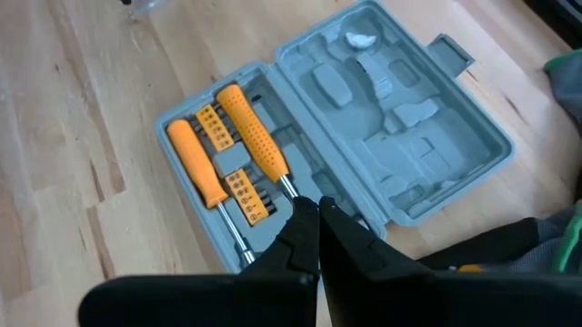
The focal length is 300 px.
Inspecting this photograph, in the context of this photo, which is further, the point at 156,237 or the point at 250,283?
the point at 156,237

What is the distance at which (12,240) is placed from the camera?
0.897 feet

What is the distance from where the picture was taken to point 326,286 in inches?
3.39

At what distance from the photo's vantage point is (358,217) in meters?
0.23

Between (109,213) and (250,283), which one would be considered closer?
(250,283)

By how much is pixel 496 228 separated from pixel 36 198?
41.8 cm

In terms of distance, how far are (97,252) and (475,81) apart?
388 millimetres

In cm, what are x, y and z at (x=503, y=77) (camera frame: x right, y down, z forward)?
(20.5, -8.5, 28.2)

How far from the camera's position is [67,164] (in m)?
0.29

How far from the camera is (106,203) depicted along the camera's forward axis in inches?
10.90

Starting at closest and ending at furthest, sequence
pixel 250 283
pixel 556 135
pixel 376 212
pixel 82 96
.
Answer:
pixel 250 283, pixel 376 212, pixel 556 135, pixel 82 96

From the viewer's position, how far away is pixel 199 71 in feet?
1.03

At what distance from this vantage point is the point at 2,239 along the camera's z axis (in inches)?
10.81

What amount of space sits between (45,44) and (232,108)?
0.26 m

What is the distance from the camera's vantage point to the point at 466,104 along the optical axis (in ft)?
0.82

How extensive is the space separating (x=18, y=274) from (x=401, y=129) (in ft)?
1.20

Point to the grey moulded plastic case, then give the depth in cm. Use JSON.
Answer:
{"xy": [346, 136], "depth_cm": 26.0}

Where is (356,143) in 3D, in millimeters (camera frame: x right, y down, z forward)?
(56, -20, 256)
